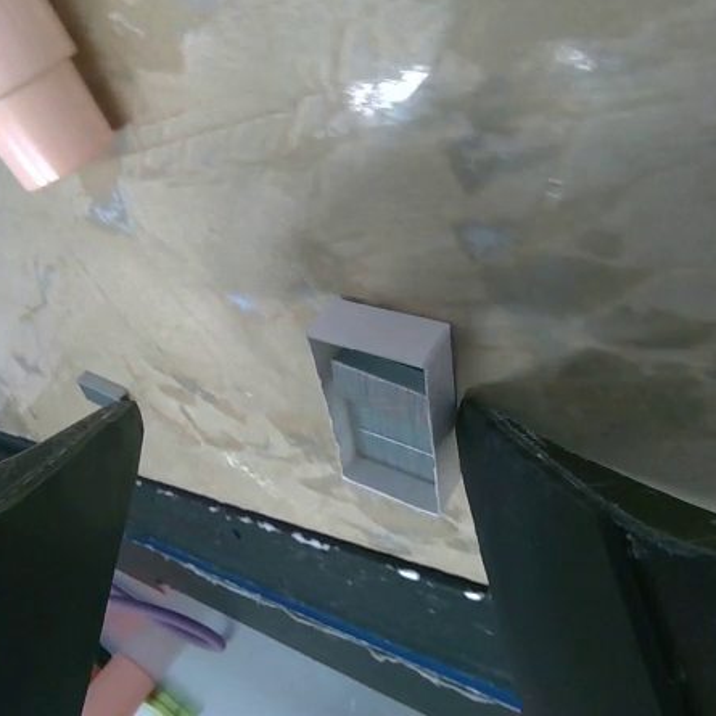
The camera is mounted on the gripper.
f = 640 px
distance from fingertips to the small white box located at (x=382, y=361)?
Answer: Estimated at 0.024 meters.
